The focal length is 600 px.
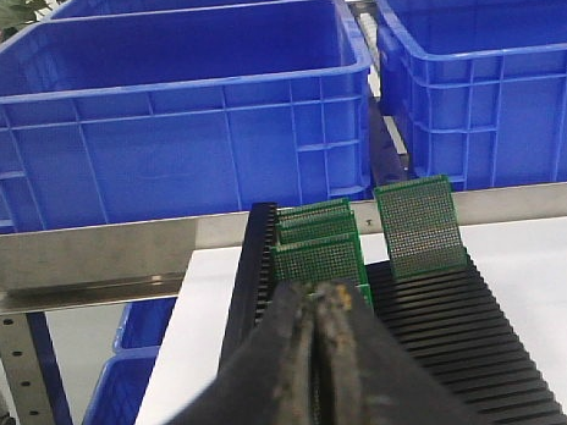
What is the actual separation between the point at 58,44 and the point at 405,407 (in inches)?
34.14

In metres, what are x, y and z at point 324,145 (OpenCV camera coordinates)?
(0.041, -0.066, 0.591)

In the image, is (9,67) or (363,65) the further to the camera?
(9,67)

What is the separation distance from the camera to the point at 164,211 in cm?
63.1

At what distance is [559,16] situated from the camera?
816 millimetres

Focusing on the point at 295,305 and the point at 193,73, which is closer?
the point at 295,305

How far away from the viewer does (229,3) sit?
109.6 centimetres

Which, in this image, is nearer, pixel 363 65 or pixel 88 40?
pixel 363 65

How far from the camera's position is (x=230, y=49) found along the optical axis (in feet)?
2.762

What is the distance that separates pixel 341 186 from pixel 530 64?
21.7cm

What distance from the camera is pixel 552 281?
1.654ft

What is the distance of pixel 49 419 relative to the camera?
0.881m

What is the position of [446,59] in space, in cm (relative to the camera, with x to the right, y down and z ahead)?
(15.1, -14.2, 54.3)

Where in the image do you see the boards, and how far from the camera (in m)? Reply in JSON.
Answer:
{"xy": [419, 226], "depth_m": 0.473}

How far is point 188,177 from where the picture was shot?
61.1cm

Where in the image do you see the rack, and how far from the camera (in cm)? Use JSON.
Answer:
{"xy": [496, 346], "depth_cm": 37.6}

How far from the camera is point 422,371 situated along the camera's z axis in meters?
0.086

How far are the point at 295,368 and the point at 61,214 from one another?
585 millimetres

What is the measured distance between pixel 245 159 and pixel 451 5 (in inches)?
16.26
